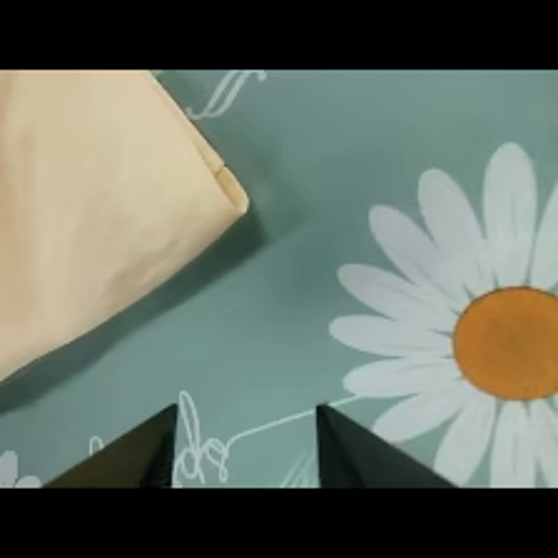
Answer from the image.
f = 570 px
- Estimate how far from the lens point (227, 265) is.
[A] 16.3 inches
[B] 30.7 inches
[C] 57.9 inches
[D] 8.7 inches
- [D]
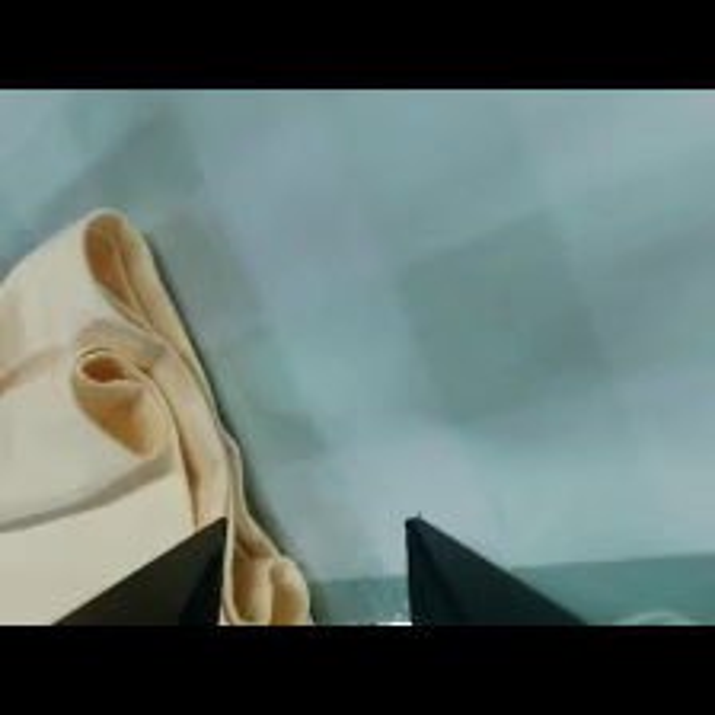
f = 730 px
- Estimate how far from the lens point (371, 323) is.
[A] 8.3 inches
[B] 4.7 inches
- [A]
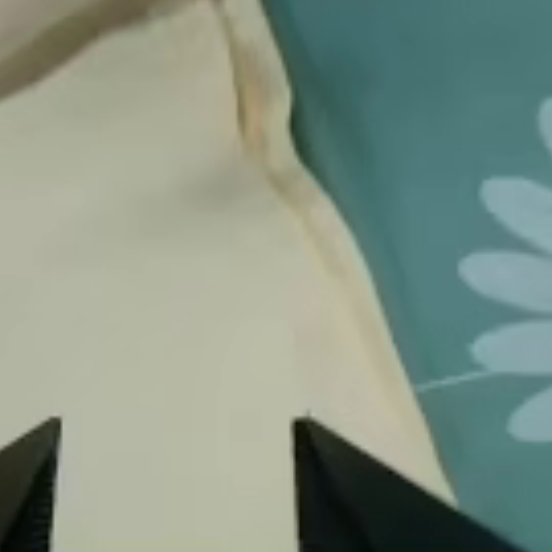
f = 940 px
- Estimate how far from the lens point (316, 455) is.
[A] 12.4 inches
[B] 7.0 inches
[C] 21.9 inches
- [B]
